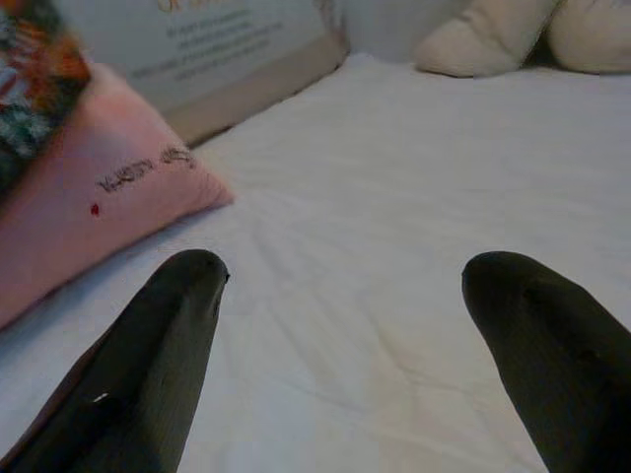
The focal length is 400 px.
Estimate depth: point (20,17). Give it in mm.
The camera is 315 millimeters from point (20,17).

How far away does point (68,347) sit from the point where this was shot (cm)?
The depth is 31.1 centimeters.

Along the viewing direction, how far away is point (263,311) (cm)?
It's roughly 33.1 centimeters from the lens.

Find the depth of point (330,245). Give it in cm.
It's roughly 40.5 centimeters from the lens.

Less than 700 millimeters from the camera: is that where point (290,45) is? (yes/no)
No.

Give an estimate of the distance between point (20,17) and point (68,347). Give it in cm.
Approximately 25.9 centimeters.

